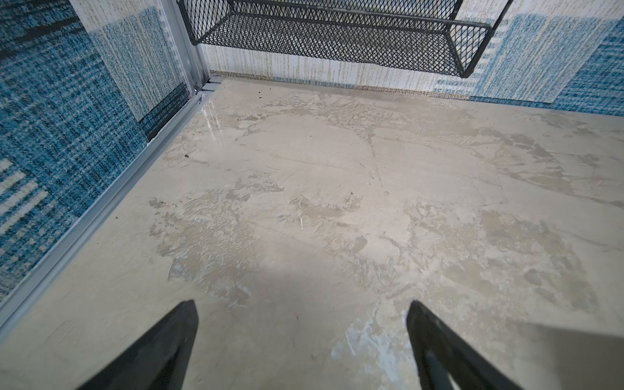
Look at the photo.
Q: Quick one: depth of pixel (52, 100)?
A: roughly 9 in
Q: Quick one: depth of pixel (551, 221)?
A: roughly 8 in
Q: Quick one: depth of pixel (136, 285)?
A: roughly 7 in
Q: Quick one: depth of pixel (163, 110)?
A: roughly 15 in
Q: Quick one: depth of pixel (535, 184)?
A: roughly 10 in
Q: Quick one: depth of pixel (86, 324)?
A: roughly 6 in
